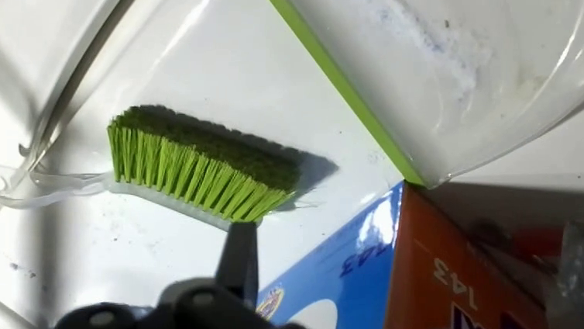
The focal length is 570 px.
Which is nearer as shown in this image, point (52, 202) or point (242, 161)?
point (242, 161)

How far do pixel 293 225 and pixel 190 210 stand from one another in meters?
0.08

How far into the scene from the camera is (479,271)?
0.40 meters

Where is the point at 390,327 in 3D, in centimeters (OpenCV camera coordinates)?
(5.1, 8.4, 29.1)

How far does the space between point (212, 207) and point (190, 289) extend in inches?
12.14

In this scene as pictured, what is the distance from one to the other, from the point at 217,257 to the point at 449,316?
0.22 metres

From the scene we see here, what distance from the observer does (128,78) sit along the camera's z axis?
0.43 metres

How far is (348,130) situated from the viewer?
15.64 inches

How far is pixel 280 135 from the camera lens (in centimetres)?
41.3

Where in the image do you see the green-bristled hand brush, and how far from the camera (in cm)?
(194, 167), 41.2 cm

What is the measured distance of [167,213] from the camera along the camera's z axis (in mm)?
477

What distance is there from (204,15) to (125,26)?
0.07 m

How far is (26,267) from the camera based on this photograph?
55.6 cm

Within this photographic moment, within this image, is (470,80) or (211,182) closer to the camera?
(470,80)

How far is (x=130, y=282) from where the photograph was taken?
53.1 cm

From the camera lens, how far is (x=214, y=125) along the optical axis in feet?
1.39

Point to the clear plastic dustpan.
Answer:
(519, 5)

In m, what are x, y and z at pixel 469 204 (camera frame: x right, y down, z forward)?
(0.127, 0.029, 0.404)

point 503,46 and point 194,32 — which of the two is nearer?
point 503,46
